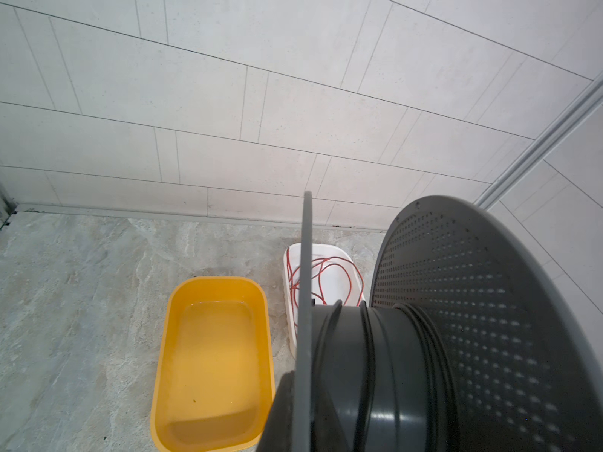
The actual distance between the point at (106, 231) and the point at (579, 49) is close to 100.6cm.
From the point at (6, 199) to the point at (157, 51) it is 44.1cm.
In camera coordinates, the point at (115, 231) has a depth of 53.0cm.
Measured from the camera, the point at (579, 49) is 52.3cm away.
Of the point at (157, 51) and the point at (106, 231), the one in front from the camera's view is the point at (157, 51).
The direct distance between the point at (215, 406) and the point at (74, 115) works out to 51.8cm.
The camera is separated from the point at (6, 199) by 50.6cm.
